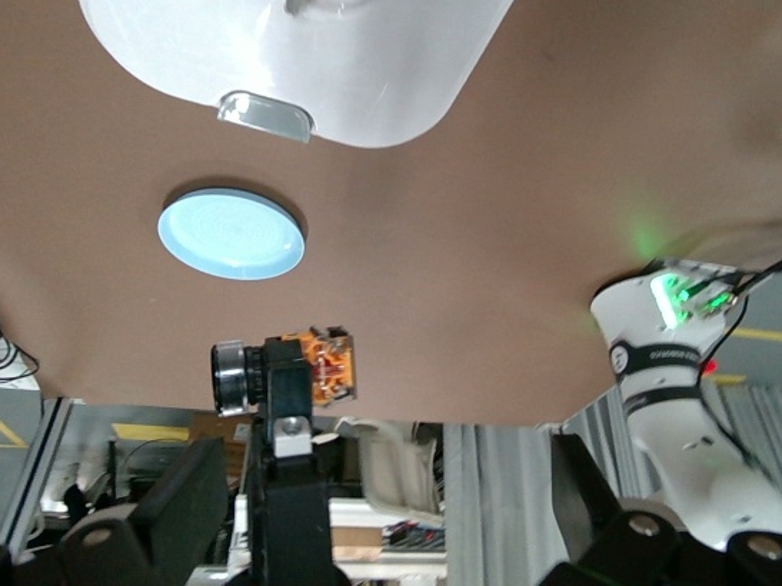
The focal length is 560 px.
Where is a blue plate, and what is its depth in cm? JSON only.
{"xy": [226, 232], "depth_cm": 73.0}
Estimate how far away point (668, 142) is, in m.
0.622
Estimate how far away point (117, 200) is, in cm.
68.2
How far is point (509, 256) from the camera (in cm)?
79.6
